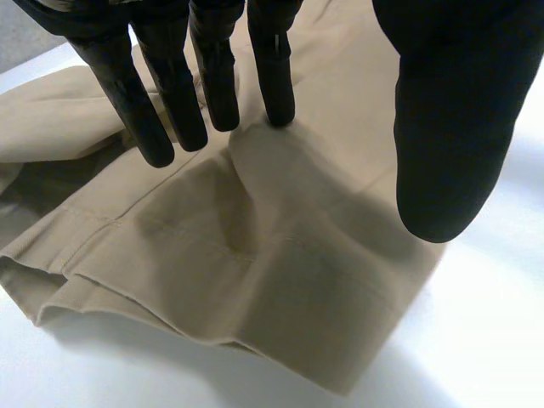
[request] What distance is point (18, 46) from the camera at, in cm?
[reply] 61.9
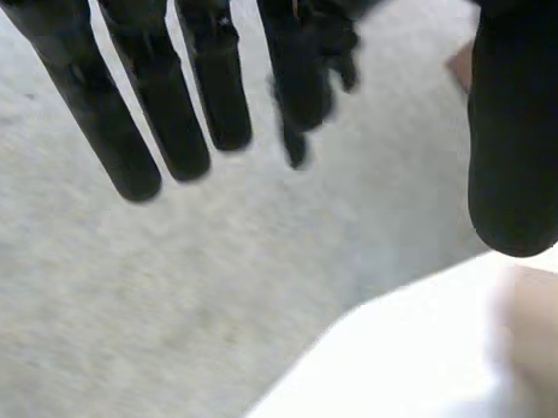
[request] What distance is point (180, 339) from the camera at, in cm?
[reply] 69.8
